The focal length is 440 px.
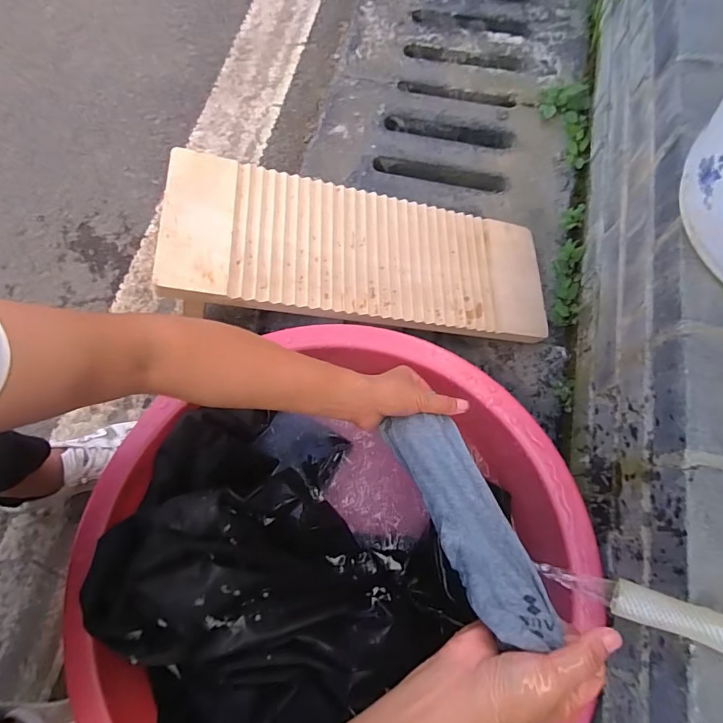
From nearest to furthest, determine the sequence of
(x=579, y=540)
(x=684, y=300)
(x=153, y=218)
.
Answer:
(x=684, y=300) → (x=579, y=540) → (x=153, y=218)

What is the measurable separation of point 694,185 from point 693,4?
35.3 cm

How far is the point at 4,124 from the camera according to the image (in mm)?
857

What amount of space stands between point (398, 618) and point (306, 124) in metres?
0.83

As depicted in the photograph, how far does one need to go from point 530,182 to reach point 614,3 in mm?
364

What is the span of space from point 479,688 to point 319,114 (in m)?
0.90

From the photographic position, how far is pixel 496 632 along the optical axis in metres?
0.32

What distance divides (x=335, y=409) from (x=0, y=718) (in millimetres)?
495

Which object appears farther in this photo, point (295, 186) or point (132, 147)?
point (132, 147)

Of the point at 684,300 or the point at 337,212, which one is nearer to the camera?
the point at 684,300

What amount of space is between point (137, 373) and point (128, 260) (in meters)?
0.49

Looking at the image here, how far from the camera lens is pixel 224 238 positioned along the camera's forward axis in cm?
54.4

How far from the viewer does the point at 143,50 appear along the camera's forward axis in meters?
0.91

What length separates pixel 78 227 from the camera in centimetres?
77.6

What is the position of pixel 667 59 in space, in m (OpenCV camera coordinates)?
(0.378, -0.373, 0.548)

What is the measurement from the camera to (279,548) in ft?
1.60

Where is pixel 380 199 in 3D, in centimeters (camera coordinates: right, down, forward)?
(2.8, -23.8, 65.1)

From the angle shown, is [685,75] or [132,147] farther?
[132,147]

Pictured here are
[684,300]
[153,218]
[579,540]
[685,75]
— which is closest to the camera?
[684,300]

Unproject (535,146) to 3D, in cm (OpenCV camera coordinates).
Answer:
(32.1, -39.5, 81.6)

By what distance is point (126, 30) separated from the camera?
918 mm

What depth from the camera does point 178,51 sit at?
91.3cm

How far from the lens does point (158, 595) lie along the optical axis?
404 millimetres
